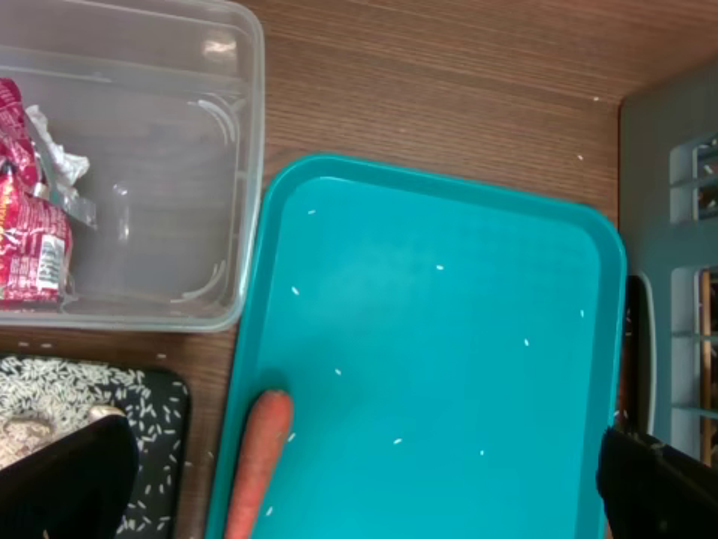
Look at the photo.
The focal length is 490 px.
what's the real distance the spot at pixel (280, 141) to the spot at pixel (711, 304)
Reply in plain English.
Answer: That's roughly 35 centimeters.
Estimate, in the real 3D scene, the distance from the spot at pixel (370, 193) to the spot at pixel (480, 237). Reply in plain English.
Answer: Close to 10 centimeters.
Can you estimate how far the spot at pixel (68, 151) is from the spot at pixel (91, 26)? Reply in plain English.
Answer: About 9 centimeters, straight-line.
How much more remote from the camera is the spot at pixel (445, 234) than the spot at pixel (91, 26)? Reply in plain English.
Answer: Depth difference is 9 centimeters.
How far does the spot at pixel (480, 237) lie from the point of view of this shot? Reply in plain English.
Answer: Close to 40 centimeters.
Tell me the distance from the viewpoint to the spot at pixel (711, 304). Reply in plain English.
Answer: Approximately 35 centimeters.
